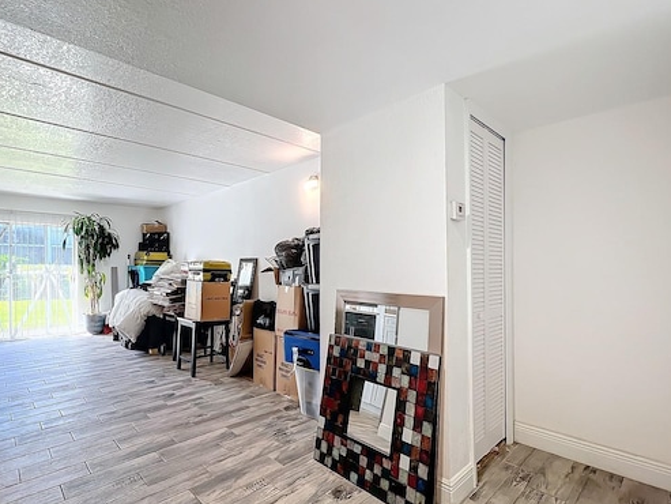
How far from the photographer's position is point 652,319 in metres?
2.15

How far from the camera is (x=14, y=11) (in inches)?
54.2

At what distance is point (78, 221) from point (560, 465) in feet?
24.3

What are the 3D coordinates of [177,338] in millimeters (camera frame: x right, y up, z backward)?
(-2015, -1109, -4412)

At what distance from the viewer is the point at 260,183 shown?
4.82 m

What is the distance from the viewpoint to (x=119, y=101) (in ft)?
8.68

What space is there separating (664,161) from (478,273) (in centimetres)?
117

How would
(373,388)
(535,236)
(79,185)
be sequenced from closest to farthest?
1. (373,388)
2. (535,236)
3. (79,185)

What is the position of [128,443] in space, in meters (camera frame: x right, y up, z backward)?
(-1.45, -1.34, -2.37)

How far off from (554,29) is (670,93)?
1.11 m

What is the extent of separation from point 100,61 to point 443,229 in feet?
7.36

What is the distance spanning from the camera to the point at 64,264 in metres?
6.41

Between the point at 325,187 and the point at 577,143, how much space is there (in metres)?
1.67

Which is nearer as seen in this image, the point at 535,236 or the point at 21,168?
the point at 535,236

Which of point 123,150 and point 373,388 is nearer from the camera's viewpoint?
point 373,388

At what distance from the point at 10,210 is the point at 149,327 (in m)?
3.46

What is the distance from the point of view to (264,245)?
469 centimetres

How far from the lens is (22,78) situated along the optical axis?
2306mm

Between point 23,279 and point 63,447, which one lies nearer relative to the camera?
point 63,447

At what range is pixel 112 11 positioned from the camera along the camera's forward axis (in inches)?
54.8

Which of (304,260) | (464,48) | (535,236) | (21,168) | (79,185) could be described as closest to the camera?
(464,48)

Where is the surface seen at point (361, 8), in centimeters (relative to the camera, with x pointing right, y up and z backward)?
(9, 92, -142)

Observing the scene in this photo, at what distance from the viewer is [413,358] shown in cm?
198
